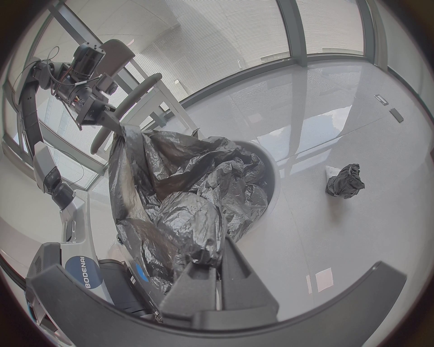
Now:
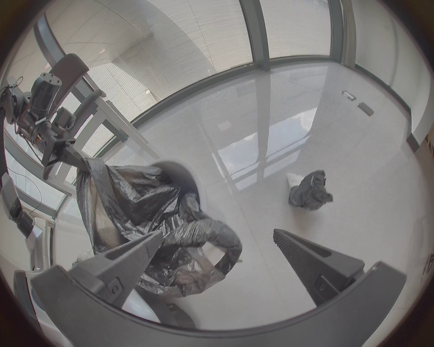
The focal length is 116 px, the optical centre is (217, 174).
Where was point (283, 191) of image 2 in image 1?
[323, 180]
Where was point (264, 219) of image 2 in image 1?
[306, 203]
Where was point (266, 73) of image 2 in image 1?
[303, 68]
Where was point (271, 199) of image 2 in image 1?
[312, 186]
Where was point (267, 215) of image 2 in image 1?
[308, 199]
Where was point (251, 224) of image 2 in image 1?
[294, 206]
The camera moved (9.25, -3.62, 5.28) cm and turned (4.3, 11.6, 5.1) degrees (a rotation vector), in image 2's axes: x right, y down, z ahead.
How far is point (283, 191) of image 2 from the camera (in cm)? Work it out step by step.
Match in image 1: (323, 180)
Lens distortion: too large to triangulate
Estimated depth ≈ 33.5 cm
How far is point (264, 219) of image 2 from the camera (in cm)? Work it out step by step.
Match in image 1: (306, 203)
Lens distortion: too large to triangulate
Estimated depth ≈ 31.5 cm
